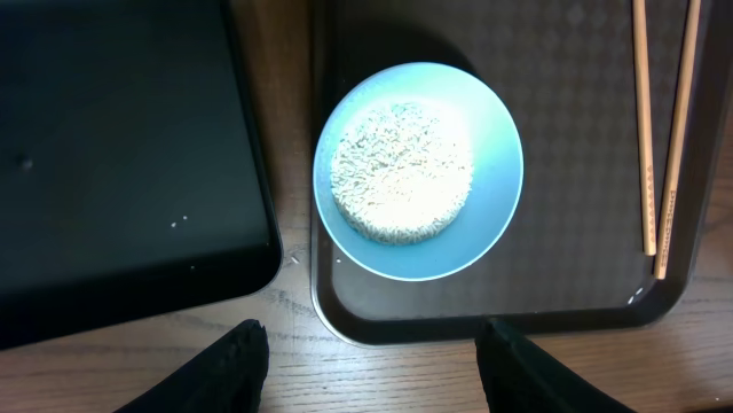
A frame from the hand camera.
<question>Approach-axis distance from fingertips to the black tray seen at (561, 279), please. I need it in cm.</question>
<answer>Roughly 17 cm.</answer>
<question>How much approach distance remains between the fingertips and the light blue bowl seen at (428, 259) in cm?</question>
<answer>Roughly 13 cm.</answer>
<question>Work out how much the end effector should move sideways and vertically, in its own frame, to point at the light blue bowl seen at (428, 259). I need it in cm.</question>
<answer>Right by 4 cm, down by 6 cm.</answer>
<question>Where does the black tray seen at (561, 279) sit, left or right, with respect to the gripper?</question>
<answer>Right.</answer>
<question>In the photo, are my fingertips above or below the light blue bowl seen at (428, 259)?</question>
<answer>Below.</answer>
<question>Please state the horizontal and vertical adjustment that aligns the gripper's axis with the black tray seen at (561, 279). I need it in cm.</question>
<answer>Right by 15 cm, down by 11 cm.</answer>
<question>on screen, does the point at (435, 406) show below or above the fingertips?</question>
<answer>Below.</answer>
